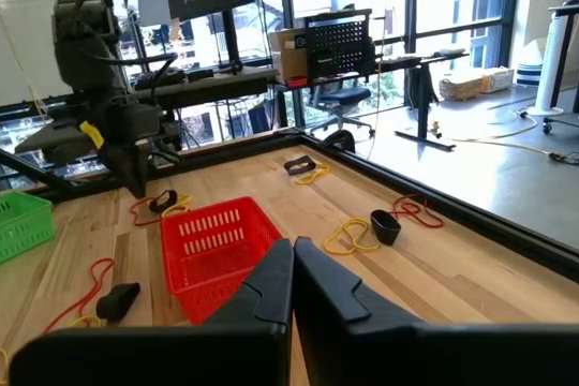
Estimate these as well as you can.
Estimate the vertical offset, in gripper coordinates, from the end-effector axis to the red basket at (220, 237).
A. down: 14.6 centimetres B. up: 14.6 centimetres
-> A
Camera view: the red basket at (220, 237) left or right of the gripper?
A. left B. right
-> A
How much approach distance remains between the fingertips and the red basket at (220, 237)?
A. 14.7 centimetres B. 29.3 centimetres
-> B
